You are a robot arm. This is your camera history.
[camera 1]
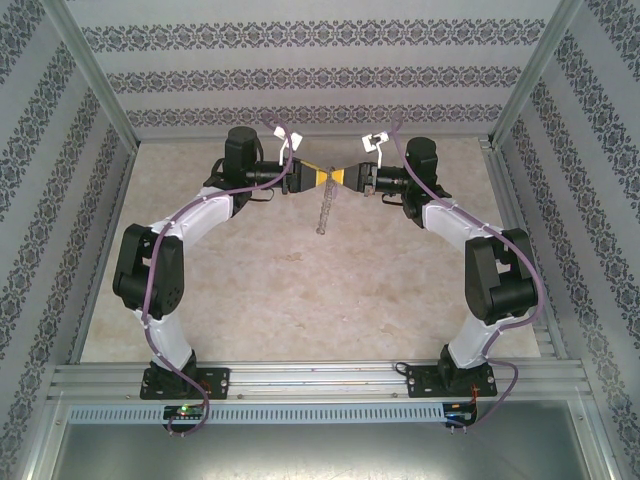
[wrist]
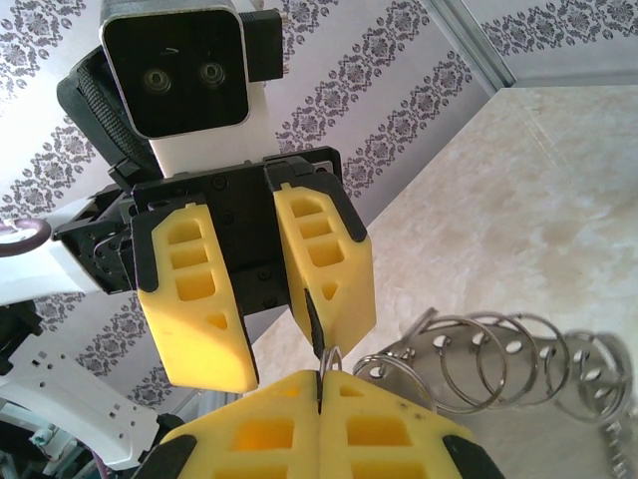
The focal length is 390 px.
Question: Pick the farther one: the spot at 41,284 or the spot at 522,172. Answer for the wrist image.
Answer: spot at 522,172

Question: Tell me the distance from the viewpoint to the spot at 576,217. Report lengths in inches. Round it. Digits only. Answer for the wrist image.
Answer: 16

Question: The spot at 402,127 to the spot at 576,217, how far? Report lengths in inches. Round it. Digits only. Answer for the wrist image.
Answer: 16

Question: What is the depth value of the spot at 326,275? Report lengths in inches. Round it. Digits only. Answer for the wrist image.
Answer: 5

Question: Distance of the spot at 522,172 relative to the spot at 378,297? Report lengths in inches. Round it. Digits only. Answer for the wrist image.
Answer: 10

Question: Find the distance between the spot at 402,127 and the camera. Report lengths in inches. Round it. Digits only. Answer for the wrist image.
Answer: 29

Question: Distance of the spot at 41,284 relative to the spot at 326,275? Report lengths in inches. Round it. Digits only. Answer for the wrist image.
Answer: 11

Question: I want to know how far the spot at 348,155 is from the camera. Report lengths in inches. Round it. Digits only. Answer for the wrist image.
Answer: 29

